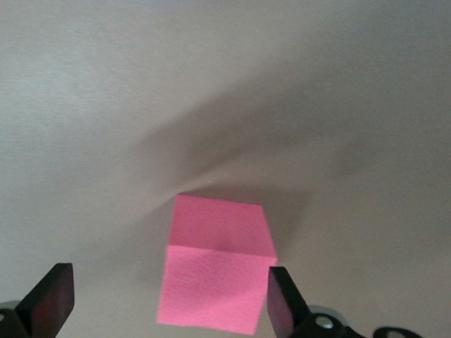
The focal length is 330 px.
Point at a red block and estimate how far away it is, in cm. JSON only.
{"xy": [215, 275], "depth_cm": 18.7}
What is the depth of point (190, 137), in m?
0.218
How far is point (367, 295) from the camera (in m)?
0.265
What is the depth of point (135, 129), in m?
0.217
